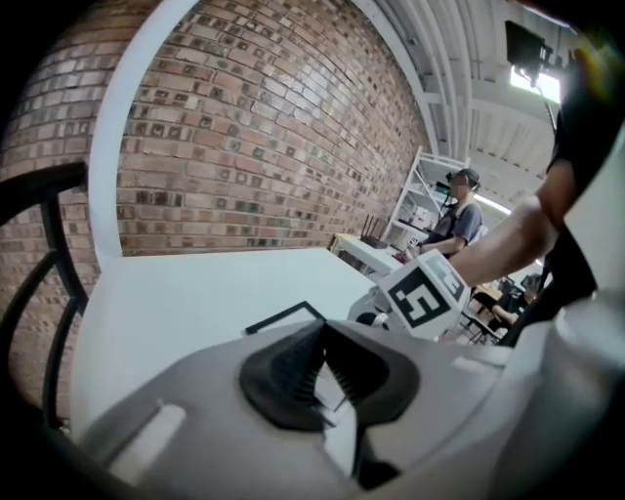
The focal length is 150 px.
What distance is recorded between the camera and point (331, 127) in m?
0.666

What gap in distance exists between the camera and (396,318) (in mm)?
165

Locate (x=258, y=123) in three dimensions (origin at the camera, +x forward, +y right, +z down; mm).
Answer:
(467, -230, -507)

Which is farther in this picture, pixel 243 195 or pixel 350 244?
pixel 350 244

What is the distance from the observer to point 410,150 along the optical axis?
4.245 ft

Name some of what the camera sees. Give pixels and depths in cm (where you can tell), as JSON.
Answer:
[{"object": "brick wall", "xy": [244, 127], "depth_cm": 44.6}, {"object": "person", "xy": [457, 215]}]

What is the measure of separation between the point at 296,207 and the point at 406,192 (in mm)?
1494

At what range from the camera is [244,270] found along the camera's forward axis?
14.65 inches

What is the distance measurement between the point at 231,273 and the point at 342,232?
97.5 cm

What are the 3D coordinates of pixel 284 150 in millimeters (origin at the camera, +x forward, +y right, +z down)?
(595, -140, -449)

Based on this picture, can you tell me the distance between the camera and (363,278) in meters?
0.580

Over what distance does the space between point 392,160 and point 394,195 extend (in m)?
0.437

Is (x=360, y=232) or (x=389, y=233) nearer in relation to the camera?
(x=360, y=232)

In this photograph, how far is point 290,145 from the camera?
0.599m

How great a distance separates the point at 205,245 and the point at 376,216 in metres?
1.454

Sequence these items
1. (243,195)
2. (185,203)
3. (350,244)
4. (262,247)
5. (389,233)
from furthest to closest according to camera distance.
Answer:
(389,233) → (350,244) → (262,247) → (243,195) → (185,203)

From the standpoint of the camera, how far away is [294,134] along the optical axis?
57.9 centimetres

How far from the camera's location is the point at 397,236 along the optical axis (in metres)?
2.022
